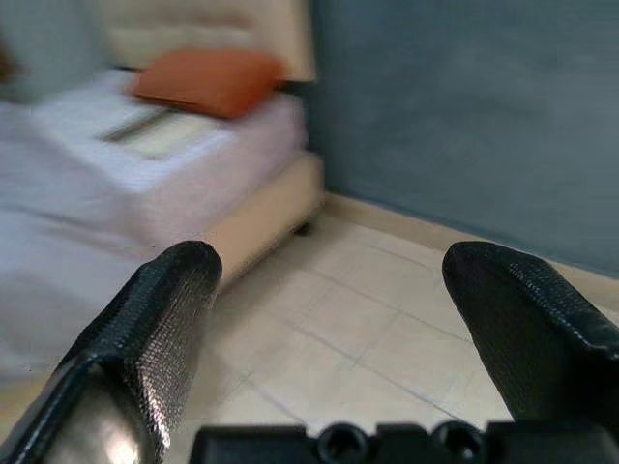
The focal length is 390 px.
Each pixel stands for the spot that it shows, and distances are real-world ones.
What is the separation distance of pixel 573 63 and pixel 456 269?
3.005 feet

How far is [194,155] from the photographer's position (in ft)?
2.872

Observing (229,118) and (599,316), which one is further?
(229,118)

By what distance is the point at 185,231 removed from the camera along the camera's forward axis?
0.881m

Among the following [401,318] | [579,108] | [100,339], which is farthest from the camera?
[401,318]

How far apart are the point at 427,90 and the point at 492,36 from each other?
0.172 metres

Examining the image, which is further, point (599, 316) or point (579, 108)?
point (579, 108)

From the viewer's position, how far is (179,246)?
92 millimetres

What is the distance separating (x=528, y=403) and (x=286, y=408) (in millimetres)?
857

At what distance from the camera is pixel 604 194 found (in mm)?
840

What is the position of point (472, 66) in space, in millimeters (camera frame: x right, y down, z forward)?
(358, -356, 857)

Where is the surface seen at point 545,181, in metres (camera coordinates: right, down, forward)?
(0.539, -0.107, 0.889)

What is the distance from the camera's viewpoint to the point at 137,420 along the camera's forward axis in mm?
63

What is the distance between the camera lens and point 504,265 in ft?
0.252

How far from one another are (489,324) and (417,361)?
881 mm

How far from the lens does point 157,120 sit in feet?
3.316

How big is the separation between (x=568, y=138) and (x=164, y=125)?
929mm

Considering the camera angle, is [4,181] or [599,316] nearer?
[599,316]

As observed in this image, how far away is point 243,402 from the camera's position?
868 millimetres

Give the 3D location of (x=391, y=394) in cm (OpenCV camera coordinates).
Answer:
(17.6, 35.9, 84.1)

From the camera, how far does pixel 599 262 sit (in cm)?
91.4

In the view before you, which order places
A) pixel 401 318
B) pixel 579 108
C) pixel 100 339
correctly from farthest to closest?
pixel 401 318
pixel 579 108
pixel 100 339

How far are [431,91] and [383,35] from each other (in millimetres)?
175
